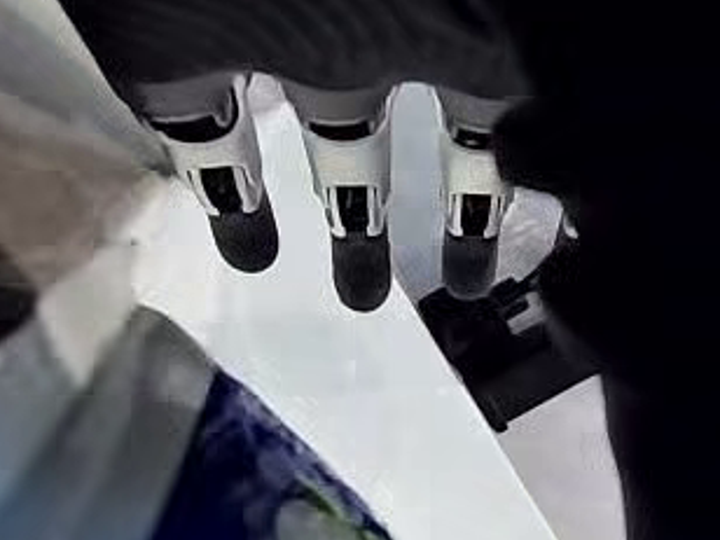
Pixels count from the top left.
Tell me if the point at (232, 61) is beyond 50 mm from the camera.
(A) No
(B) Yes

(B)

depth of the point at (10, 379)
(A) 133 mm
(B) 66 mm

(B)

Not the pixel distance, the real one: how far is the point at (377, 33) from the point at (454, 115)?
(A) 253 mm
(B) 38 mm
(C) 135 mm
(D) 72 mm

(D)

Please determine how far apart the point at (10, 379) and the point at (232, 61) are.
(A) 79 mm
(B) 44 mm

(B)

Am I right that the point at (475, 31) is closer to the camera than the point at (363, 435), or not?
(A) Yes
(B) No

(A)

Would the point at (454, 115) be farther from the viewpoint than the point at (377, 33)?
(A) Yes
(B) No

(A)

